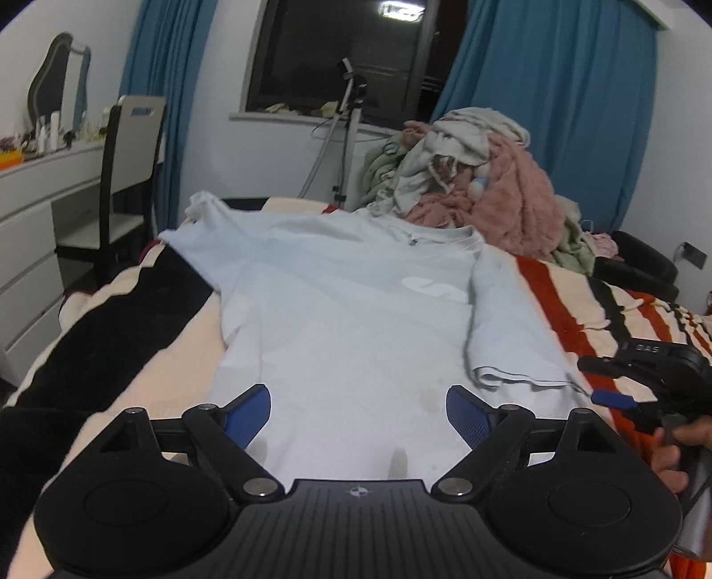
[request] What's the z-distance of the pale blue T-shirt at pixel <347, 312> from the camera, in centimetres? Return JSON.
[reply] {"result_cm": 36.3}
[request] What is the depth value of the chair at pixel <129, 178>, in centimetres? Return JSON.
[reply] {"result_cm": 91.3}
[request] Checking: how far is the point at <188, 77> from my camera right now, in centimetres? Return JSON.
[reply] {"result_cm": 121.4}
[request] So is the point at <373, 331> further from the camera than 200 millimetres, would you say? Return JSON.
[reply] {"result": true}
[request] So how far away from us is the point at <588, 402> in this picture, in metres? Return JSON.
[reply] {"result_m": 0.298}
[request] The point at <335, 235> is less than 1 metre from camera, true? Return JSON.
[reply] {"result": true}
